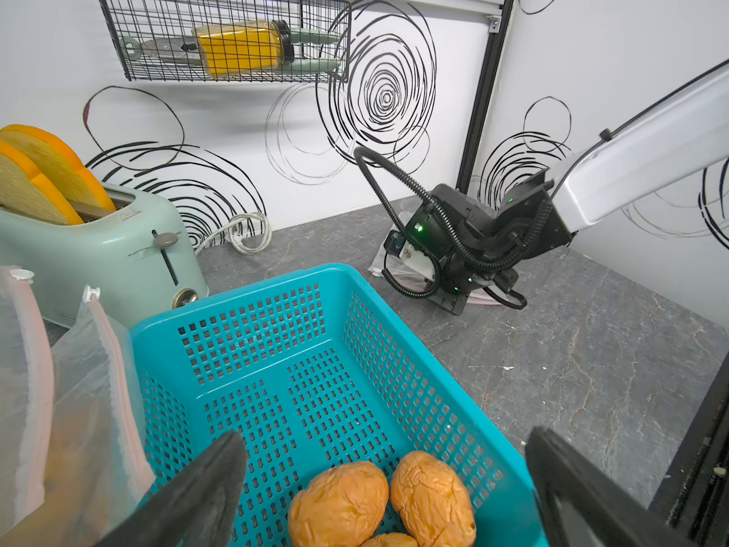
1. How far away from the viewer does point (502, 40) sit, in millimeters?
About 764 millimeters.
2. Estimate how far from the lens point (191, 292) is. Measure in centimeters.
About 45.0 centimeters.
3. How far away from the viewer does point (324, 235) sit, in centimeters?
About 69.2 centimeters.
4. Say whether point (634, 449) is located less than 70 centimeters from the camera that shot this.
Yes.
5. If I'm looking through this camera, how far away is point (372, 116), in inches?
About 27.9 inches.
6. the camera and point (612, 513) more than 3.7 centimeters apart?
Yes.
